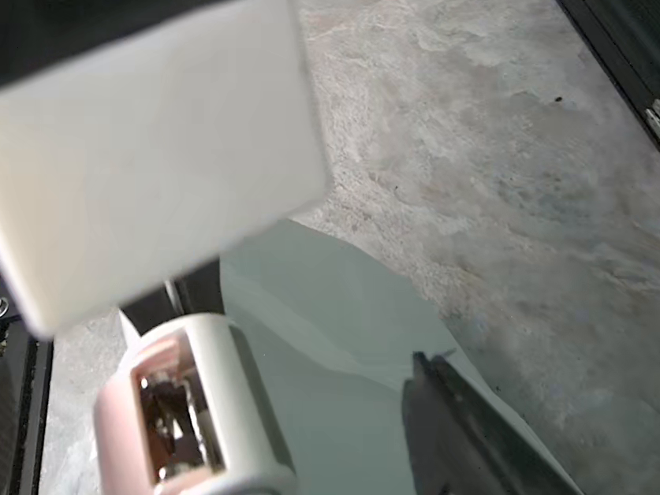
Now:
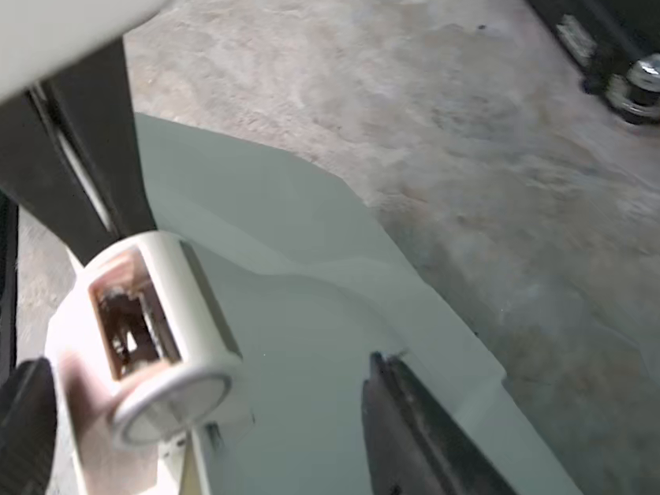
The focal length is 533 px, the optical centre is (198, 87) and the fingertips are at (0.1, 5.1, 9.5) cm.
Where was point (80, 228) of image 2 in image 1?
[142, 302]
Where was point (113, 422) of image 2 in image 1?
out of view
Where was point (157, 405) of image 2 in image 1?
out of view
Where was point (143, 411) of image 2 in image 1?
out of view
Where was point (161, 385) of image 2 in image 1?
out of view
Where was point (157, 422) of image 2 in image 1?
out of view
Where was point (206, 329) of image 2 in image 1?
[255, 435]
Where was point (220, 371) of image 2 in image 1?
[269, 484]
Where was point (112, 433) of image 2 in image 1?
out of view
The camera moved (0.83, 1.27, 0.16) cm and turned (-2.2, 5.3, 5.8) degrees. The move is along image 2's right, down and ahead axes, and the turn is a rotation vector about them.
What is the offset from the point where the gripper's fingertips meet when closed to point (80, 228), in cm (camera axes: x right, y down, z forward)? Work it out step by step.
Match in image 1: (142, 302)
Lens distortion: small, but non-square pixels can throw off triangulation
Estimated depth ≈ 13.3 cm
Right of the camera ≈ -2.9 cm
Down from the camera ≈ 3.3 cm
From the fingertips = (right, down, depth) - fingertips = (-2.9, 3.3, 13.3) - (0.1, 5.1, 9.5) = (-3.0, -1.8, 3.8) cm
Between the fingers? no
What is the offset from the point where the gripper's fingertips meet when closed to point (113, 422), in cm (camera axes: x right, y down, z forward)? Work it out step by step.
Match in image 1: out of view, so can't triangulate
Estimated depth ≈ 9.7 cm
Right of the camera ≈ -1.6 cm
Down from the camera ≈ 5.7 cm
From the fingertips = (right, down, depth) - fingertips = (-1.6, 5.7, 9.7) - (0.1, 5.1, 9.5) = (-1.7, 0.6, 0.2) cm
Between the fingers? yes
